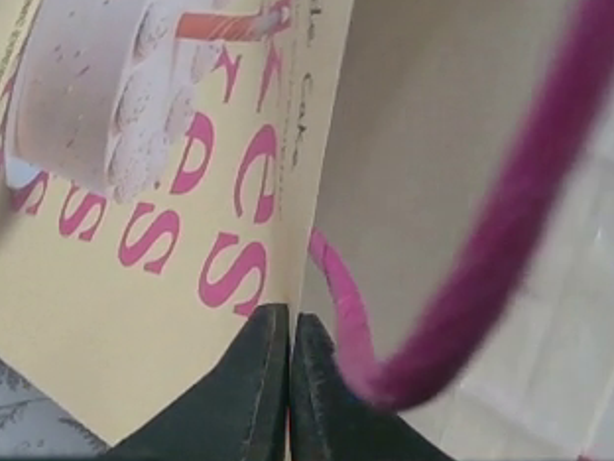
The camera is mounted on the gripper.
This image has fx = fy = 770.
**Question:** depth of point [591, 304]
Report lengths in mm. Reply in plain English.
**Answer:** Maybe 212 mm.

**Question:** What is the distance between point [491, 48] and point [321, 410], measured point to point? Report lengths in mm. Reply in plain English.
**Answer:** Around 179 mm.

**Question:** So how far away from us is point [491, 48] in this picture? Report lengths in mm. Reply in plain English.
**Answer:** I'd estimate 243 mm.

